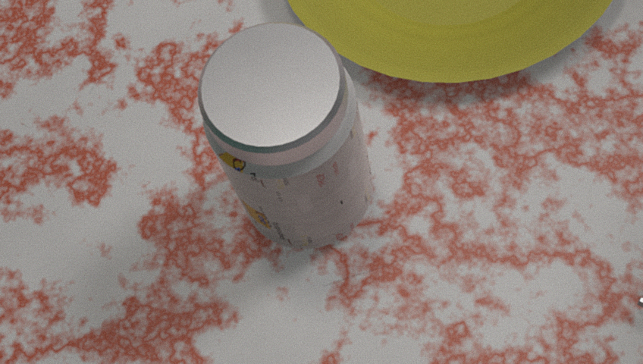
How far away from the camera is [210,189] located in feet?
1.558

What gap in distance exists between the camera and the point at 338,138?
377 millimetres

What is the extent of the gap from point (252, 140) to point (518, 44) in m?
0.172

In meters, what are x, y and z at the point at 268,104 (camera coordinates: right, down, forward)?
(-0.020, -0.030, 0.366)

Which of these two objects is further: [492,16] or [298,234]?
[492,16]

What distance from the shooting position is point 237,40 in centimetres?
38.0

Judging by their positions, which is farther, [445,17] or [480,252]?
[445,17]

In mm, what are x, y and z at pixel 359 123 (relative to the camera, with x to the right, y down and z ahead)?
(16, -24, 398)

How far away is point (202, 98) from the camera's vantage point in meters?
0.371

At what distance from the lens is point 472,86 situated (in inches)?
18.86

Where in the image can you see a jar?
(287, 133)

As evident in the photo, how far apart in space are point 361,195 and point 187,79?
12.6cm

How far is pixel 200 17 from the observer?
1.695 feet

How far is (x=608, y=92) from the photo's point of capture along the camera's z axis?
46.8cm

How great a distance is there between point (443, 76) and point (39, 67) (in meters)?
0.217

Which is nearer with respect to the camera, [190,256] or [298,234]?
[298,234]

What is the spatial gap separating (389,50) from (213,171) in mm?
106

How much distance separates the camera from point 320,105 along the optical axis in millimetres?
363
